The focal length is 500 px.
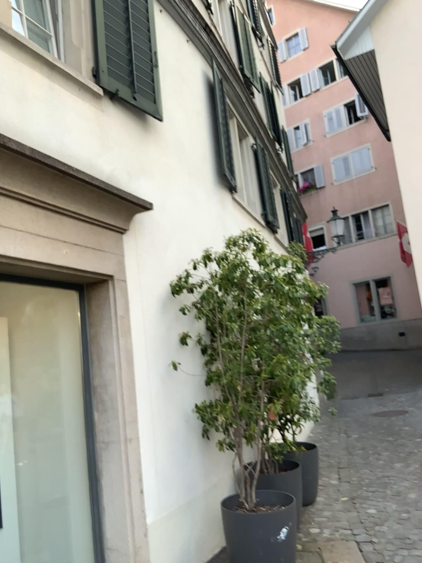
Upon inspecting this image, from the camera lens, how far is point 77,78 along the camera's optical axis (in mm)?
3533

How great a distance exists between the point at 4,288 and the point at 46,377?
2.54 feet

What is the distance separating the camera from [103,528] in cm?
328

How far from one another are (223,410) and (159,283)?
3.66 feet

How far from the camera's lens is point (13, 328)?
3.78 metres

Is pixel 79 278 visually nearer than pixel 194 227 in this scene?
Yes

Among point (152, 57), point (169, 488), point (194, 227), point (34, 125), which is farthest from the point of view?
point (194, 227)

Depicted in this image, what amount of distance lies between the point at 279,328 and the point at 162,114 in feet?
7.28

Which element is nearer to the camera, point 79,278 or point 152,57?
point 79,278

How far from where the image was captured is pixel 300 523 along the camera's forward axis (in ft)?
14.4

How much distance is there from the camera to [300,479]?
444 centimetres

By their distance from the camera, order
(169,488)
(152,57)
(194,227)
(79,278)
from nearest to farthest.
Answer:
(79,278), (169,488), (152,57), (194,227)

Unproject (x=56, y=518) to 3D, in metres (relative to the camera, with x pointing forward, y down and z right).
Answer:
(3.52, 1.65, -1.08)

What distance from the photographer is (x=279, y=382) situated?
3.87 meters

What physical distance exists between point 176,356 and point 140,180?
1456 mm

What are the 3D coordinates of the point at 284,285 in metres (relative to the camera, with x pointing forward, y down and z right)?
(3.94, 0.04, 0.57)

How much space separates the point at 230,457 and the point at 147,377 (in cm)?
147

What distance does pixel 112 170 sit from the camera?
3608 millimetres

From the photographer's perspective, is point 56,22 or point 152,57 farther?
point 152,57

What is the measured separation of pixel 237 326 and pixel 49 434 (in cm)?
159

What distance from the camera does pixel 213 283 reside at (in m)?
4.18

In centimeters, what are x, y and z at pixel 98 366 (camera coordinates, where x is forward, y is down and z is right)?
(342, 57, -76)

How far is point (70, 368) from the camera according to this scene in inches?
142
